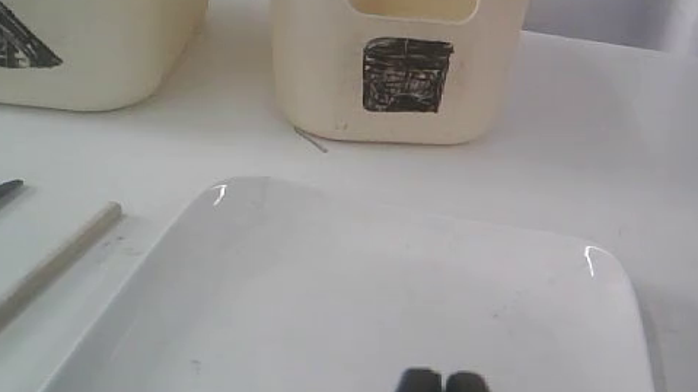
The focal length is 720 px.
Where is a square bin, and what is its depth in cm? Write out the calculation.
Pixel: (404, 31)
Edge pixels: (273, 26), (522, 26)
Size in the image = 522 - 273 = 249 px
Real size ≈ 15.8 cm
Depth = focal length · real size / size in the image = 720 · 15.8 / 249 = 45.7 cm
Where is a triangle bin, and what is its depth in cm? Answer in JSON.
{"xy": [82, 10], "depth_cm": 42.9}
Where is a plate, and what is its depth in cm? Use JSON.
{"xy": [346, 347], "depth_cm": 33.8}
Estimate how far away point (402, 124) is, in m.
0.49
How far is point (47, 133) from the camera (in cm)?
46.6
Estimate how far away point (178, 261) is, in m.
0.36
